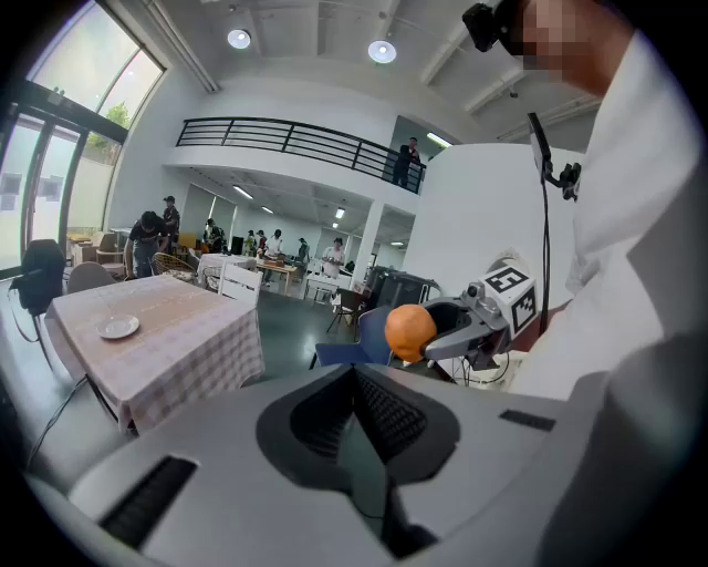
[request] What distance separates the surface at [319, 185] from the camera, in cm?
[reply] 304.1 centimeters
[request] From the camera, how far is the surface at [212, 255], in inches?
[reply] 84.0 inches
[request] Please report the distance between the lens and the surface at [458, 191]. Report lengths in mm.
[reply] 2208 millimeters
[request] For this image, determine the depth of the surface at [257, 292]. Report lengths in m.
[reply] 1.051 meters
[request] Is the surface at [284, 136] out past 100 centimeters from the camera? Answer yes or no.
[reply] Yes
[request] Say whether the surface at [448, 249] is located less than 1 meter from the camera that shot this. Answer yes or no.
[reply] No
